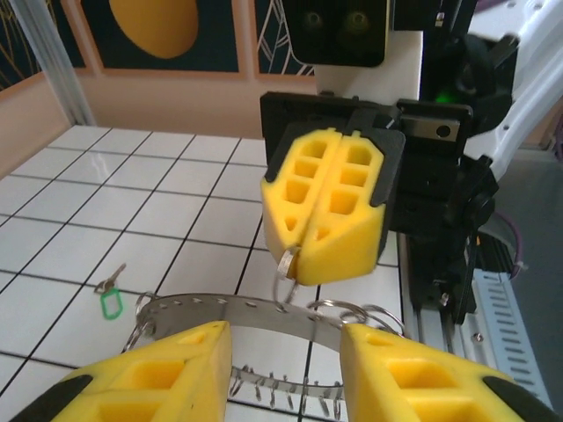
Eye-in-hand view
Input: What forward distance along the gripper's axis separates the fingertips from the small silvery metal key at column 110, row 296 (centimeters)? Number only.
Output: 27.1
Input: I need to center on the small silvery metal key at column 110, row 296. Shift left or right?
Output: left
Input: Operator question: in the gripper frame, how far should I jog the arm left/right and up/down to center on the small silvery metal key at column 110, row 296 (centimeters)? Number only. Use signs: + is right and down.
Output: (-21.5, 21.4)
